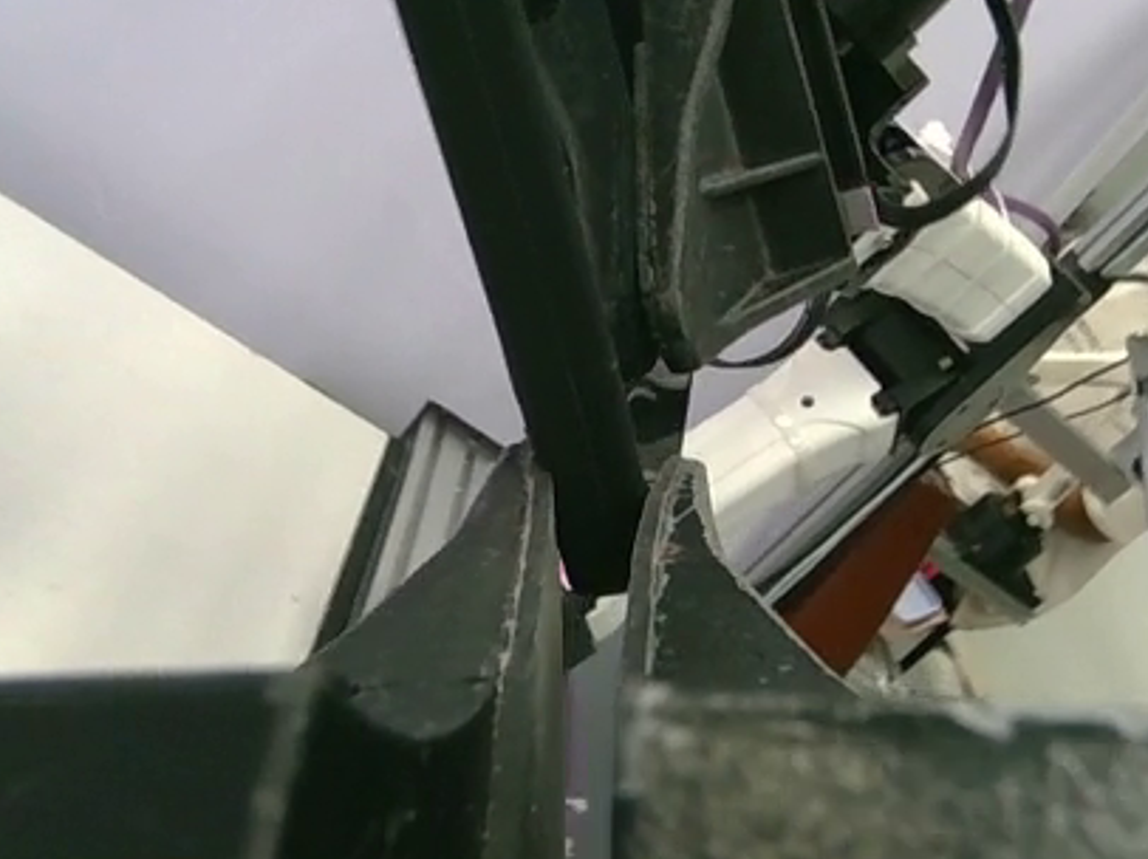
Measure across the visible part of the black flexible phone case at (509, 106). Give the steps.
Real size ≈ 1.2 cm
Edge pixels: (437, 129), (550, 94)
Apparent size = √((550 - 437)² + (129 - 94)²) = 118 px
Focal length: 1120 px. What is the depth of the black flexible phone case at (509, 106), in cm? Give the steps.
Distance from the camera = focal length × real size / apparent size = 1120 × 1.2 / 118 = 11.4 cm
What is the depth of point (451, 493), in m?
0.807
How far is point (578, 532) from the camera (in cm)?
11.2
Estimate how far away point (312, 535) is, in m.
0.684
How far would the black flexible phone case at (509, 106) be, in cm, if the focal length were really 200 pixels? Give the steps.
Distance from the camera = focal length × real size / apparent size = 200 × 1.2 / 118 = 2.0 cm
